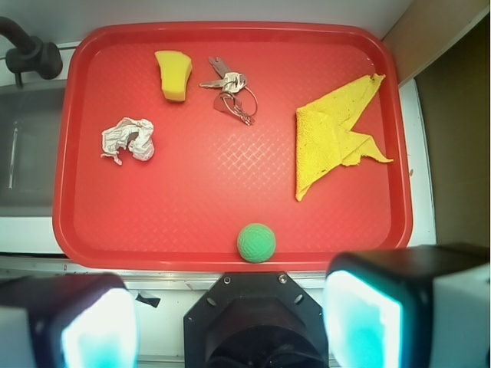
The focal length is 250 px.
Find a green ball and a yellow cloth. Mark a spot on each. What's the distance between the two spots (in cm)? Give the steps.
Green ball: at (257, 242), depth ≈ 26.1 cm
Yellow cloth: at (334, 134), depth ≈ 28.3 cm
Gap across the image ≈ 14.7 cm
Depth gap = 28.3 − 26.1 = 2.2 cm
Distance = √(gap across the image² + depth gap²) = √(14.7² + 2.2²) = 14.9 cm
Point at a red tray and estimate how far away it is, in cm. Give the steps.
Pixel: (230, 222)
Edge pixels: (59, 147), (404, 147)
Size in the image = 404 − 59 = 345 px
Physical size ≈ 40.8 cm
Distance from the camera = focal length × physical size ÷ size in the image = 250 × 40.8 ÷ 345 = 29.6 cm
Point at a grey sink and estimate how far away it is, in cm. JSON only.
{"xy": [24, 168], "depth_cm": 30.0}
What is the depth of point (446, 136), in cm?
28.5
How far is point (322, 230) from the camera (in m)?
0.291
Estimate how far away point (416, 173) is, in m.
0.306
